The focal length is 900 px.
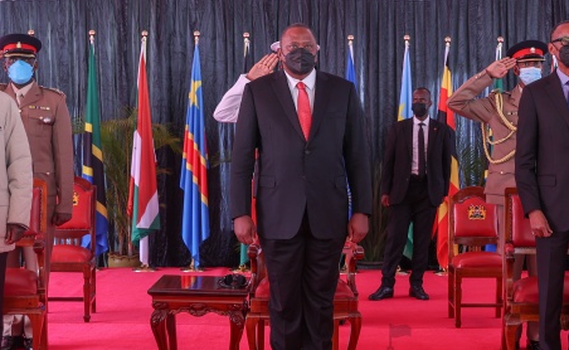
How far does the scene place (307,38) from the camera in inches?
162

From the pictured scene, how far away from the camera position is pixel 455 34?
931 cm

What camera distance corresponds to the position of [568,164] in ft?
13.1

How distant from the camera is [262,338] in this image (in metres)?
4.95

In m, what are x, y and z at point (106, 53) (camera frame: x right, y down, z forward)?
(-1.84, -1.27, 9.63)

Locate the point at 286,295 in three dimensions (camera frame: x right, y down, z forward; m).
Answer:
(0.01, 0.54, 4.10)

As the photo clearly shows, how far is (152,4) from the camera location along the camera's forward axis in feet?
30.8

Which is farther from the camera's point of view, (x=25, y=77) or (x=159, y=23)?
(x=159, y=23)

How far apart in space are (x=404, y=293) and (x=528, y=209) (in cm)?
367

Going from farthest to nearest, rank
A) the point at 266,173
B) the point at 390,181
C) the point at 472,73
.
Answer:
the point at 472,73, the point at 390,181, the point at 266,173

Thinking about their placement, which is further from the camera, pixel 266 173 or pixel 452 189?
pixel 452 189

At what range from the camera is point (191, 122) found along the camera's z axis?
910 cm

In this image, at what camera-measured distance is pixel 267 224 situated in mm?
4045

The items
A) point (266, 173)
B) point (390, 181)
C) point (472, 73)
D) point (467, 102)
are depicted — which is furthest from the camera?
point (472, 73)

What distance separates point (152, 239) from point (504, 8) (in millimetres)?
4348

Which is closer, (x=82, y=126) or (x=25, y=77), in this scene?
(x=25, y=77)

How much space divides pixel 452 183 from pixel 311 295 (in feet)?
15.1

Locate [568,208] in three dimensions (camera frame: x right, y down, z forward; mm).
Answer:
(1283, 153, 3970)

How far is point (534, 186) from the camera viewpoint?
4087 millimetres

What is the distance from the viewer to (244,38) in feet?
31.0

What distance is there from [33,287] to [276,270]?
4.45 feet

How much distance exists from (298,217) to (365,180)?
381 mm

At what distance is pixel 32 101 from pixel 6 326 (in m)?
1.35
